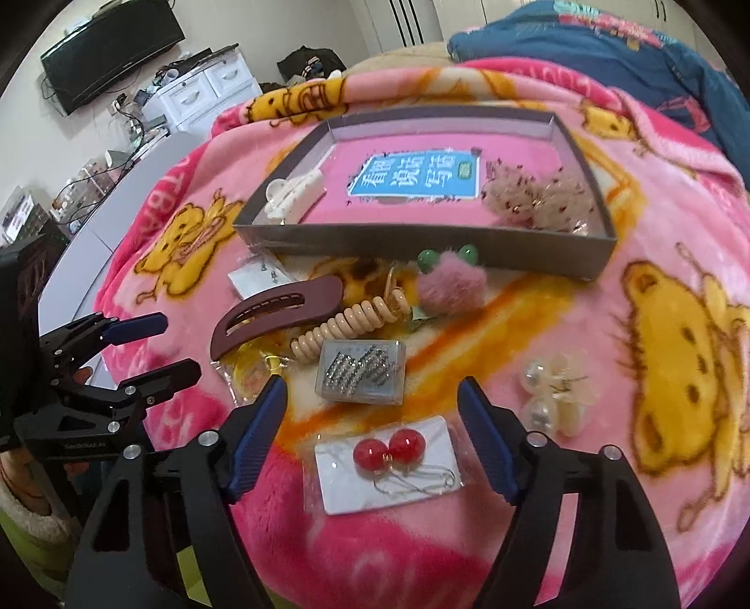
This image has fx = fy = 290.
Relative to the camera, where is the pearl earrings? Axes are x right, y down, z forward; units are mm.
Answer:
(82, 41, 108)
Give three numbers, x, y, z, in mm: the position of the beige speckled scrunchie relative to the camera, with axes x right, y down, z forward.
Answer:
(119, -79, 169)
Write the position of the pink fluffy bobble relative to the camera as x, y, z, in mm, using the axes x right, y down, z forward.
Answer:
(42, -12, 152)
